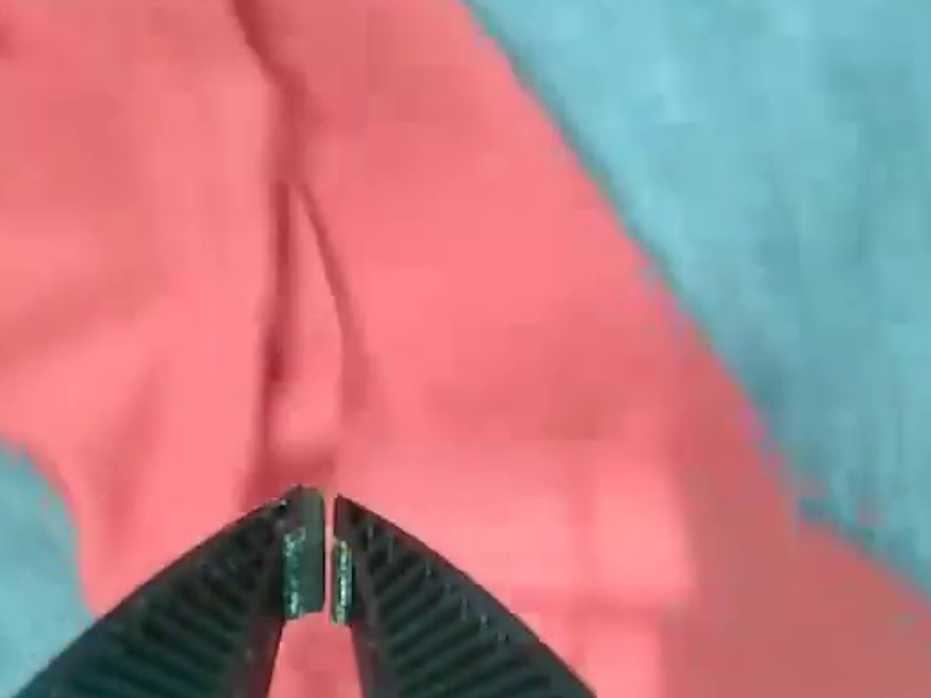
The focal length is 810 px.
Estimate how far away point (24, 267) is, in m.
0.17
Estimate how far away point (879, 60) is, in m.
0.16
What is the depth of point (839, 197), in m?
0.17
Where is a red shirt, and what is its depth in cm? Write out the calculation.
Pixel: (403, 294)
Opposite edges: (85, 586), (597, 190)
Span in pixels = √((597 - 85)² + (586 - 190)²) = 647 px
Physical span ≈ 14.8 cm
Distance = focal length · physical span / span in pixels = 810 · 14.8 / 647 = 18.5 cm
